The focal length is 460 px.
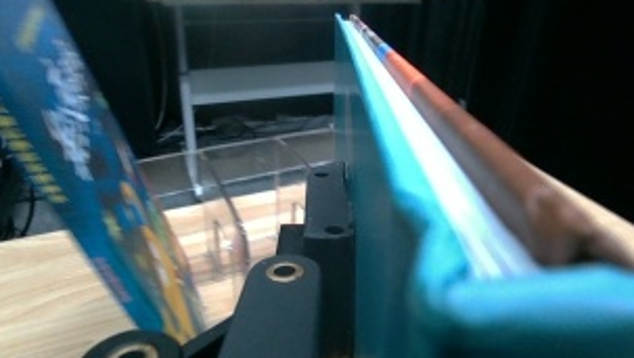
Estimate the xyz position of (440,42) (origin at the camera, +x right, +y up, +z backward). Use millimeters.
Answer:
(696, 767, -2539)

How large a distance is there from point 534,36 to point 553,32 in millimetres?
79

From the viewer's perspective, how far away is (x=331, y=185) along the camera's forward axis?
4.76 inches

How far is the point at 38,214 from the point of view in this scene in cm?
162.0

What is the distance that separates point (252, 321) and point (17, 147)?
123 millimetres

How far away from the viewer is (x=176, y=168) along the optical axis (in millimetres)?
424

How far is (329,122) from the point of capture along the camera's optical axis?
2386mm

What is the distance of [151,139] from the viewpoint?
168.7cm

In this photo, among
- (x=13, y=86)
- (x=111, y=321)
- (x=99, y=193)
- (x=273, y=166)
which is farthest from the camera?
(x=273, y=166)

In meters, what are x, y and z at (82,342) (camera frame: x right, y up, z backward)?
(-0.198, -0.138, -0.386)

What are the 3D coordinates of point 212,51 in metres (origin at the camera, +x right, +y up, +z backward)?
(-0.437, 0.534, -1.898)

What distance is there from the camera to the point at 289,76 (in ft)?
6.672

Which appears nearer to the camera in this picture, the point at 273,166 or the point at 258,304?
the point at 258,304

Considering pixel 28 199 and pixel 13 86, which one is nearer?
pixel 13 86

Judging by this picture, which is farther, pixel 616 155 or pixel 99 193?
pixel 616 155

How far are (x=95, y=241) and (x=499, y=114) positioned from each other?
1639 mm

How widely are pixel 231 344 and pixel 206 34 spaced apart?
194.4 centimetres

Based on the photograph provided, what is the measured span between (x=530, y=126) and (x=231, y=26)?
1.240 meters

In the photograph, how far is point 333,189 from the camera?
0.389 ft

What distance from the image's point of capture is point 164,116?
6.547ft

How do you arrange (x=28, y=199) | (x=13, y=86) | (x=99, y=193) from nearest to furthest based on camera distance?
(x=13, y=86), (x=99, y=193), (x=28, y=199)

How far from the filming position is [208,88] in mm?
1913

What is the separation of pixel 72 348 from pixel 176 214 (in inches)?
7.83
